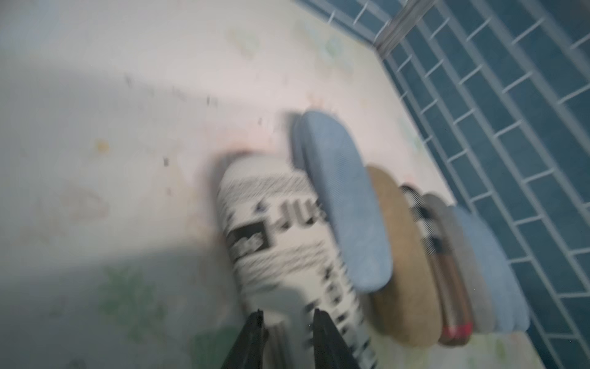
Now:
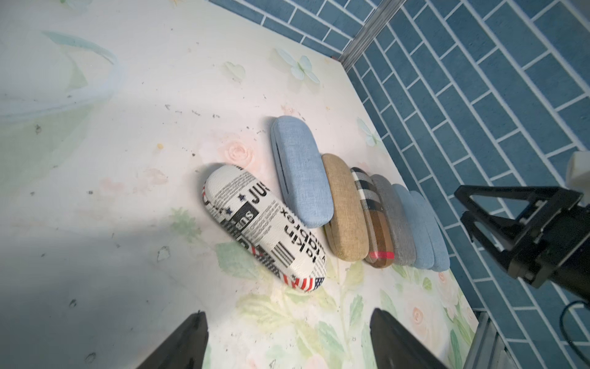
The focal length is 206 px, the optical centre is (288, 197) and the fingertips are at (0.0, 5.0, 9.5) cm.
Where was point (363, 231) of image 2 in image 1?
[432, 294]
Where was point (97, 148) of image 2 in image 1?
out of view
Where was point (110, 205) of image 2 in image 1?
out of view
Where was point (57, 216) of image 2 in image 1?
out of view
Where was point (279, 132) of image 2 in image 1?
[309, 132]
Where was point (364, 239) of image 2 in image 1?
[435, 307]
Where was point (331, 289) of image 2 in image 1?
out of view
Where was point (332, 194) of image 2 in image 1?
[387, 234]
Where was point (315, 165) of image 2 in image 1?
[363, 187]
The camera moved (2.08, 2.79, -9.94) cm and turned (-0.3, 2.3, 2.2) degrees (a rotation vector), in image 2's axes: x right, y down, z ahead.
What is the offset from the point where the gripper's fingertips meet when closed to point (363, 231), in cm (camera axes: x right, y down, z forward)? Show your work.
Same point in image 1: (432, 294)
Lens distortion: small
With the camera's turn undone = (432, 294) rotated by (0.3, -2.3, -2.2) degrees = (423, 285)
Parallax in x = 423 - 363 = 60 px
Pixels from centre = 423 - 288 = 135 px
Depth = (focal length × move right - pixels from centre × move ahead) / parallax = (206 × 2.08 - 135 × (-9.94)) / 60 = (428.48 - (-1341.9)) / 60 = 1770.38 / 60 = 29.5 cm
Right of the camera ≈ 10.7 cm
Down from the camera ≈ 4.5 cm
From the fingertips = (right, down, depth) - fingertips = (10.7, 4.5, 29.5) - (0.0, 5.0, 9.5) = (10.7, -0.5, 20.0) cm
Would closing now pinch that exact spot? no
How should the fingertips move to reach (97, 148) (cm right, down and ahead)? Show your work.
Same point in image 1: out of view, so can't triangulate
Estimated depth ≈ 18.3 cm
Right of the camera ≈ -16.9 cm
Down from the camera ≈ -4.1 cm
From the fingertips = (right, down, depth) - fingertips = (-16.9, -4.1, 18.3) - (0.0, 5.0, 9.5) = (-16.9, -9.1, 8.8) cm
Would closing now pinch that exact spot? no
